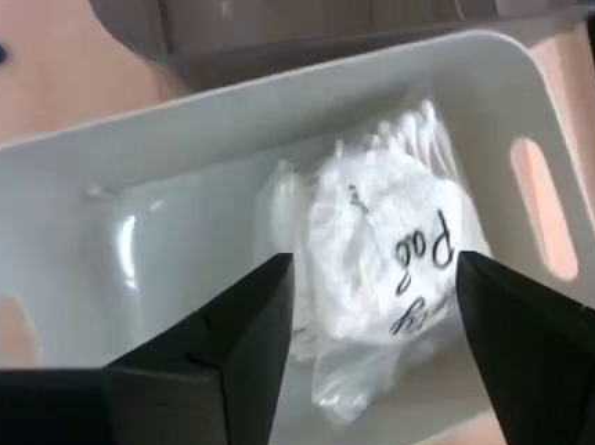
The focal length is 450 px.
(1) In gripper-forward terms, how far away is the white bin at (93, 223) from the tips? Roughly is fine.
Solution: 0.09 meters.
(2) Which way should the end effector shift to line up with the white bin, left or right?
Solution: The answer is left.
